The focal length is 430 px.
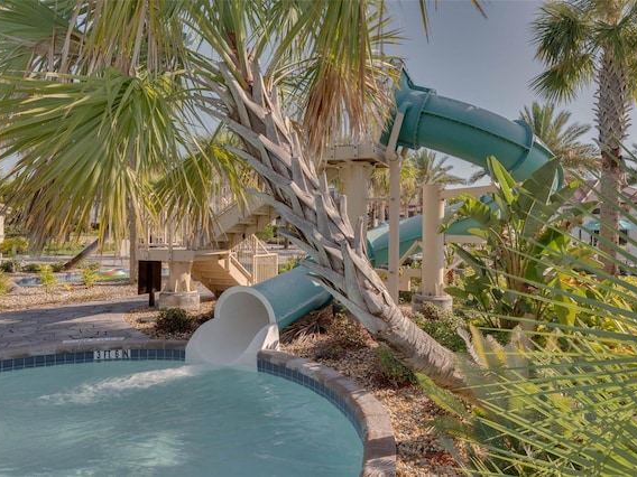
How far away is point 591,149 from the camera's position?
77.9 ft

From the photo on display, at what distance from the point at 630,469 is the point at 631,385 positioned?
0.54ft

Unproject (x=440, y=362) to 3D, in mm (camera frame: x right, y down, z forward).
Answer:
(1308, 1331, 4610)

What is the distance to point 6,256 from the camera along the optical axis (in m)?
28.0

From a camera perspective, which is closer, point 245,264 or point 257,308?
point 257,308

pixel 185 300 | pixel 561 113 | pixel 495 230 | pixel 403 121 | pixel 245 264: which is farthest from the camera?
pixel 561 113

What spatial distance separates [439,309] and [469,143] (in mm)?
3465

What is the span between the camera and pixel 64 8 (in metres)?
5.12

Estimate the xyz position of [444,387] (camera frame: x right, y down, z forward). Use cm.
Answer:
(140, 166, 476)

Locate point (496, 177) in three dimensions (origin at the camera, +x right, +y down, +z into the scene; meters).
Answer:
(2.56, -0.88, 6.16)

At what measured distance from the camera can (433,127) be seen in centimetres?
892

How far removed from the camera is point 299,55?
16.7 feet

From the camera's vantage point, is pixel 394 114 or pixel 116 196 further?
pixel 394 114

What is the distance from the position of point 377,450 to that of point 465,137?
21.8ft

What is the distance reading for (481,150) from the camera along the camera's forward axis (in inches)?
344

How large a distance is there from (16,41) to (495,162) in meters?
5.91

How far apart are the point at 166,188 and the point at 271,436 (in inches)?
167

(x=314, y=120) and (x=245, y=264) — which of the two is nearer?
(x=314, y=120)

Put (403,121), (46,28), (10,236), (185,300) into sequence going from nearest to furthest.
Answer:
(46,28) < (403,121) < (185,300) < (10,236)

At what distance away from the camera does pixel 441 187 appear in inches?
407

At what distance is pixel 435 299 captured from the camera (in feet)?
33.7

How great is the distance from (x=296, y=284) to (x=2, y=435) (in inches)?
214

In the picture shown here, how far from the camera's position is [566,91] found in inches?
556
